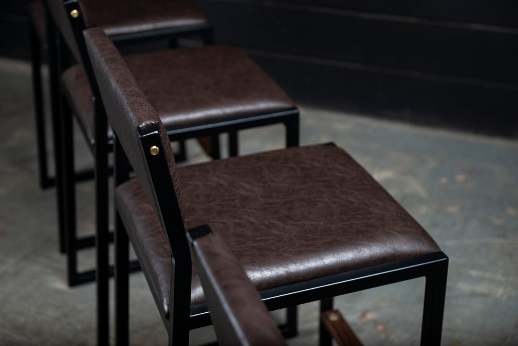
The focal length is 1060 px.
camera-to-brown leather seat cushion at (x=280, y=218) distance:
1.73 metres
measured distance the brown vinyl backrest at (x=128, y=110) to the brown leather seat cushion at (x=280, y=218):
0.38 metres
distance between the spot at pixel (x=273, y=113) and the spot at pixel (x=222, y=268):
0.93 metres
camera range to the brown vinyl backrest at (x=128, y=110):
1.45 metres
dist the spot at pixel (x=75, y=14) to the spot at pixel (x=154, y=76):
0.35 metres
farther target (the spot at pixel (x=154, y=76), the spot at pixel (x=75, y=14)):
the spot at pixel (x=154, y=76)
